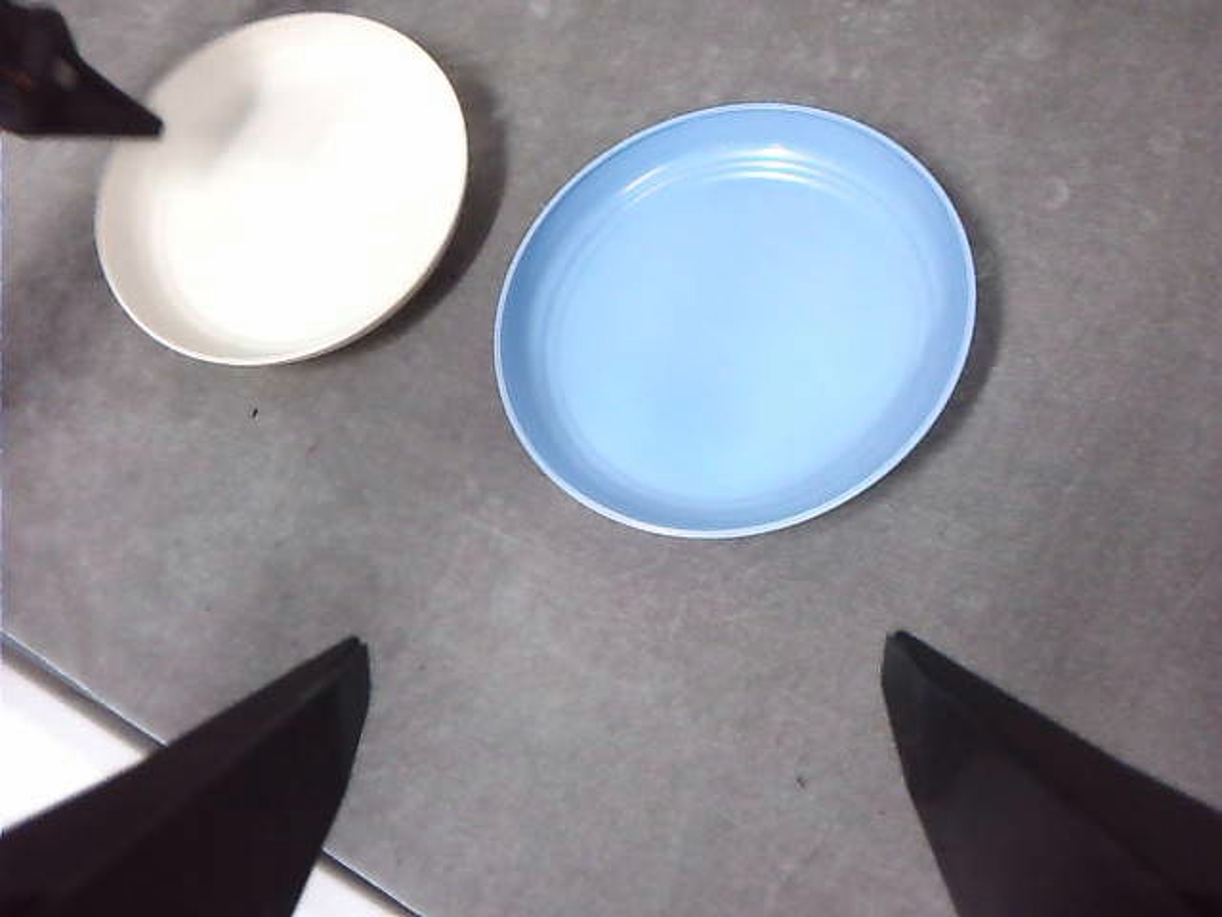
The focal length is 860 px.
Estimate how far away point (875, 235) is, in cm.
37.0
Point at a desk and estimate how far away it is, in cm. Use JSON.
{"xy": [1072, 533], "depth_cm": 31.5}
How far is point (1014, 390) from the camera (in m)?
0.339
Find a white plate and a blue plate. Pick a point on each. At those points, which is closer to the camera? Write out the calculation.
White plate: at (287, 182), depth ≈ 48.0 cm
Blue plate: at (736, 314), depth ≈ 37.8 cm
Depths: 37.8 < 48.0
Answer: blue plate
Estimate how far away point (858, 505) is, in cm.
33.9
